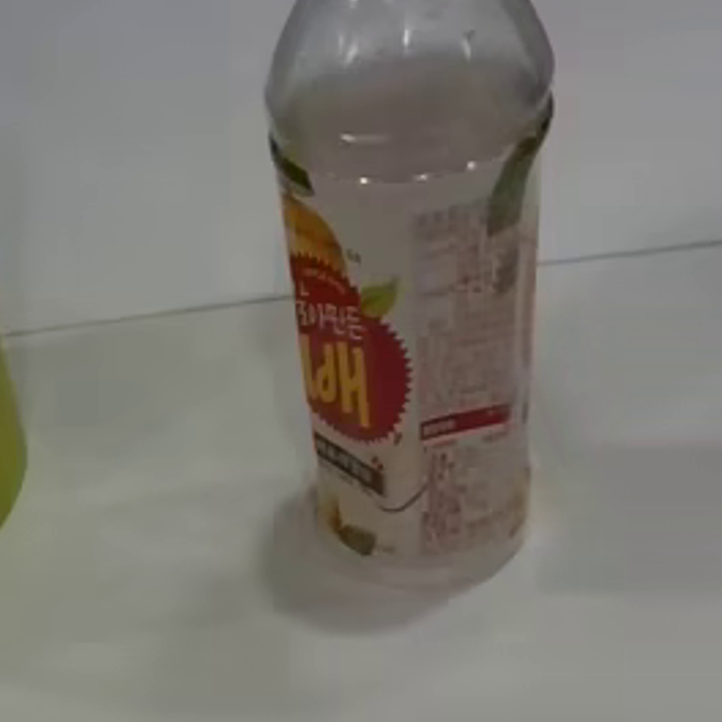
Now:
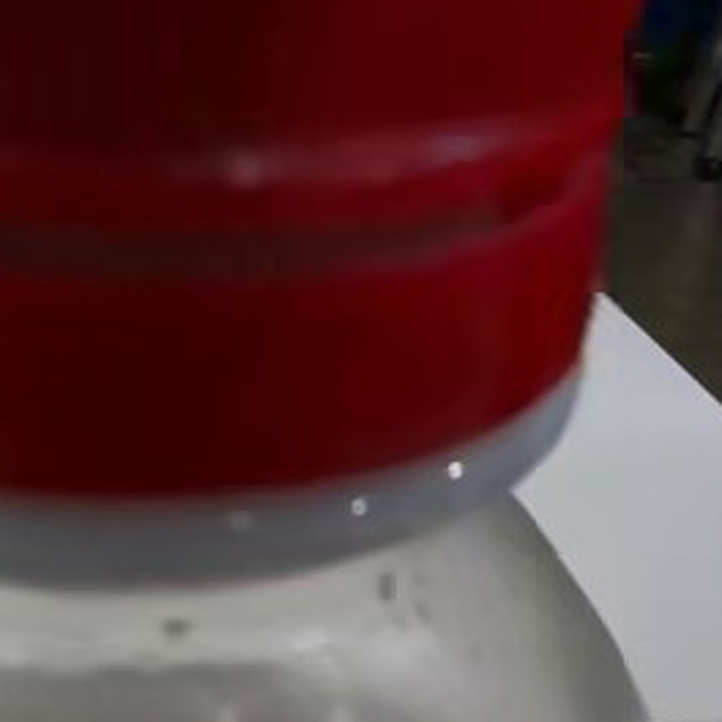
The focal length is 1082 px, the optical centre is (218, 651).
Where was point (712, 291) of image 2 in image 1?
out of view
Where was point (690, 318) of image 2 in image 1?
out of view
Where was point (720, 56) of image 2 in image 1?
out of view
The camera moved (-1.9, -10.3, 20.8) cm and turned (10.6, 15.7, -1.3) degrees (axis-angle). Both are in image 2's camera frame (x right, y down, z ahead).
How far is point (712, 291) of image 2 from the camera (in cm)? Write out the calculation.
Same point in image 1: out of view, so can't triangulate
Depth by eye ~ 262.7 cm
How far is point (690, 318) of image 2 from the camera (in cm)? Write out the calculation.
Same point in image 1: out of view, so can't triangulate
Depth by eye ~ 246.4 cm
